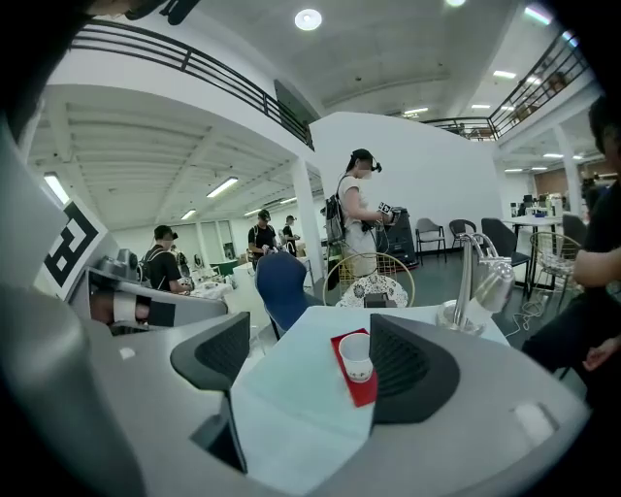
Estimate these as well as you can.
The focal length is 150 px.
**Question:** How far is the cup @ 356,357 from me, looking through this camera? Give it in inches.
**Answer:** 9.8 in from the camera.

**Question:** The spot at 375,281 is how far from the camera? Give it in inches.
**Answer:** 34.7 in or so.

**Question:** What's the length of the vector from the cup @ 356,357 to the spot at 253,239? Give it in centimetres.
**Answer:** Around 203.1 cm, point to point.

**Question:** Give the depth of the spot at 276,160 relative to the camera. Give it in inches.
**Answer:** About 114.3 in.

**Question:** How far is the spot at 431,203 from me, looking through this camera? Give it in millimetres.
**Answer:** The camera is 2201 mm from the spot at 431,203.

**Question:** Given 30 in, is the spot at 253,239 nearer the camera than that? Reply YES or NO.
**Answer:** NO.

